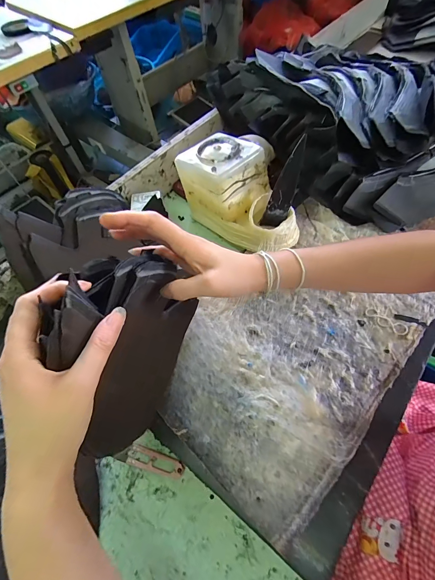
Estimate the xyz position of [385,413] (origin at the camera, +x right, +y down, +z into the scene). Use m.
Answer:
(0.200, 0.145, 0.345)

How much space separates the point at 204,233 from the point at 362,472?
1.397 ft

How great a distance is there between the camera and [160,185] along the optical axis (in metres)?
0.58

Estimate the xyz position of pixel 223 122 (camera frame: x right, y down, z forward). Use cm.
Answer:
(1.5, -34.7, 60.5)

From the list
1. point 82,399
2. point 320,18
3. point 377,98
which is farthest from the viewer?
point 320,18

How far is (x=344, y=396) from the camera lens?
1.167ft

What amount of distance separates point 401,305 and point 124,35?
1584mm

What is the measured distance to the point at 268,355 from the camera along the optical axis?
0.39 meters

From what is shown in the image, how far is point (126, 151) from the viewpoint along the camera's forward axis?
154.3 centimetres

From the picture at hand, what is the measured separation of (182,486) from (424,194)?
1.761ft

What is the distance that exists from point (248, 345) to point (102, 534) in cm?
26.1

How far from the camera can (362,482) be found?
1.052 ft

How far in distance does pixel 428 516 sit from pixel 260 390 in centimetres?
23.0

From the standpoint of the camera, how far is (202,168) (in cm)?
43.5

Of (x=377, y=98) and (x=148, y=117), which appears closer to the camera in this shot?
(x=377, y=98)

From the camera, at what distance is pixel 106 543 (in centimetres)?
33.8

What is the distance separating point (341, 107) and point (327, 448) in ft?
1.44

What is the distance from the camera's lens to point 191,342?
0.40 m

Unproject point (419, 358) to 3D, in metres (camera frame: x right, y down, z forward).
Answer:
(0.262, 0.088, 0.373)

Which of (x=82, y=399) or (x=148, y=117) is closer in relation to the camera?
(x=82, y=399)

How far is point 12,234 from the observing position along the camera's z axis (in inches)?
17.06

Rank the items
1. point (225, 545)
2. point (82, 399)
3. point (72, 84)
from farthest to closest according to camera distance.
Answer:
point (72, 84)
point (225, 545)
point (82, 399)
